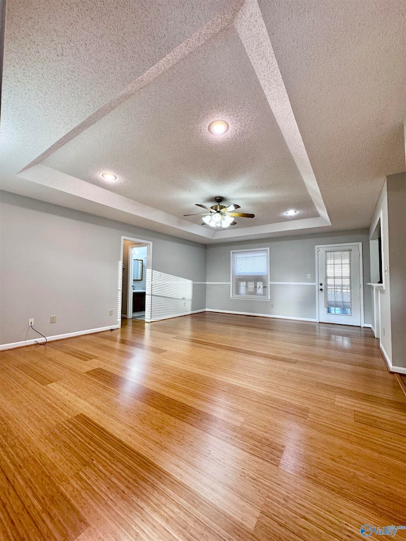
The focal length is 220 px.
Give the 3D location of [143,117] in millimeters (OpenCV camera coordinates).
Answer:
(-546, -1398, 2047)

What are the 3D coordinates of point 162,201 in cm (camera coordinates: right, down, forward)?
(-79, -133, 434)

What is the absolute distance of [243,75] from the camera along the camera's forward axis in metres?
1.61

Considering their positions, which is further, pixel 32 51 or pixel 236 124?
pixel 236 124

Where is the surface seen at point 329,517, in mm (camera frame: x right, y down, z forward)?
(600, 1174, 1066)

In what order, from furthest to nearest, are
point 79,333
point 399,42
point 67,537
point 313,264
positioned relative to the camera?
point 313,264
point 79,333
point 399,42
point 67,537

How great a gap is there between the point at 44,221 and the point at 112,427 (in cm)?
354

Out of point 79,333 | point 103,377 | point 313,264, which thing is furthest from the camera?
point 313,264

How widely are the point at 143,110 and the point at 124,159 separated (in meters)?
0.98

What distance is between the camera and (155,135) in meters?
2.33

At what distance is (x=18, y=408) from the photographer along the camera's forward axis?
6.28 ft

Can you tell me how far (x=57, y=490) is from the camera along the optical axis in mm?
1185

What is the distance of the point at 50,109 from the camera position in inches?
69.5

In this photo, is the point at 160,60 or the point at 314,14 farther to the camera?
the point at 160,60

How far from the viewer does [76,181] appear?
11.4 ft

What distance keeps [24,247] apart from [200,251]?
4.91 metres

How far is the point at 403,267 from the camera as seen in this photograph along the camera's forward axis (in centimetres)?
270

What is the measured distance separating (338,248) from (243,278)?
2674 mm

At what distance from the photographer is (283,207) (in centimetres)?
459

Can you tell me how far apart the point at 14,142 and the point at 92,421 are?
2.68m

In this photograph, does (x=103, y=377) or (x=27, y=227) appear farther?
(x=27, y=227)

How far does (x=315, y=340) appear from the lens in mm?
4105

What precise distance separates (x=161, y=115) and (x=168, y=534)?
2759mm
